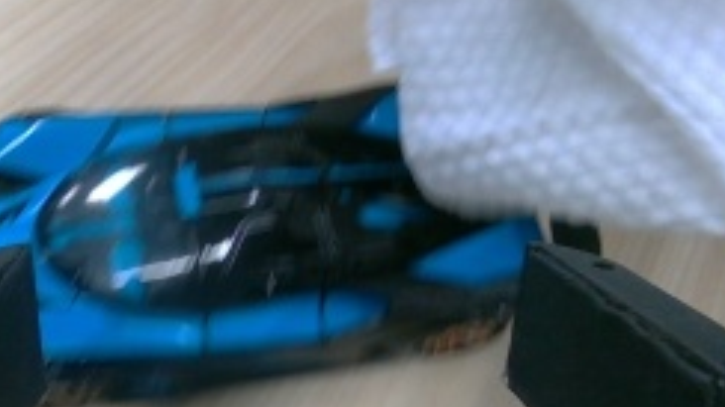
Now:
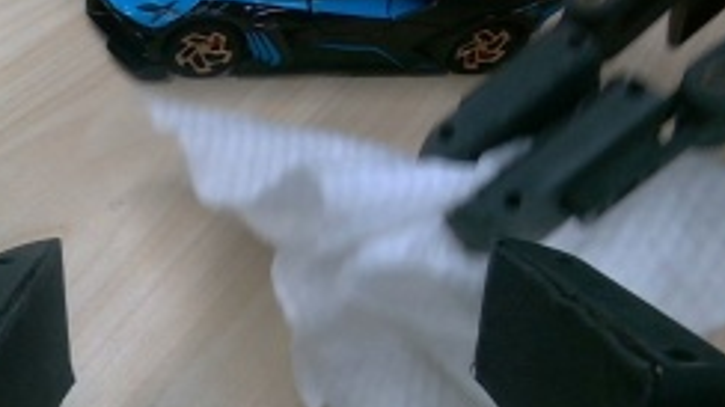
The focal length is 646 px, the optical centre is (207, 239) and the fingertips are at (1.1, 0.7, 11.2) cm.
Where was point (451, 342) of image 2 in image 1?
out of view
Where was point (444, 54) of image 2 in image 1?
[408, 345]
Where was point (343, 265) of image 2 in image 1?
out of view
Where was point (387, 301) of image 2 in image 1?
out of view
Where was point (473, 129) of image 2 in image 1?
out of view
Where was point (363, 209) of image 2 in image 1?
out of view
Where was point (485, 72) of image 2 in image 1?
[463, 355]
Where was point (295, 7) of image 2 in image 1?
[186, 341]
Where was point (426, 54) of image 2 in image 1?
[382, 351]
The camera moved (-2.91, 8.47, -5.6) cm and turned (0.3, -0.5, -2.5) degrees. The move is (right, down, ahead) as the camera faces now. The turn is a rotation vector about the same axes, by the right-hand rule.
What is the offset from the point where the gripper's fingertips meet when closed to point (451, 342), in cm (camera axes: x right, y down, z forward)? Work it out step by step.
Same point in image 1: out of view, so can't triangulate
Depth by eye ~ 10.7 cm
Right of the camera = (x - centre x) * depth / focal length = (451 - 207) * 10.7 / 646 = 4.0 cm
Down from the camera = (y - centre y) * depth / focal length = (342 - 239) * 10.7 / 646 = 1.7 cm
Offset = (right, down, depth) - fingertips = (4.0, 1.7, 10.7) - (1.1, 0.7, 11.2) = (2.9, 1.0, -0.5) cm
Would closing now pinch that exact spot? maybe
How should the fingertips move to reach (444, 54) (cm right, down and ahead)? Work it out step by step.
Same point in image 1: (408, 345)
Lens distortion: small
Without the rotation = (408, 345) rotated by (-0.3, 0.5, 2.5) degrees = (409, 358)
Parallax in y = 358 - 54 = 304 px
Pixels from centre = 358 - 239 = 119 px
Depth = (focal length * move down - pixels from centre * move ahead) / parallax = (646 * 8.47 - 119 * (-5.6)) / 304 = (5471.62 - (-666.4)) / 304 = 6138.02 / 304 = 20.2 cm
Right of the camera = (x - centre x) * depth / focal length = (444 - 207) * 20.2 / 646 = 7.4 cm
Down from the camera = (y - centre y) * depth / focal length = (54 - 239) * 20.2 / 646 = -5.8 cm
Offset = (right, down, depth) - fingertips = (7.4, -5.8, 20.2) - (1.1, 0.7, 11.2) = (6.3, -6.5, 9.0) cm
Would closing now pinch that exact spot? no
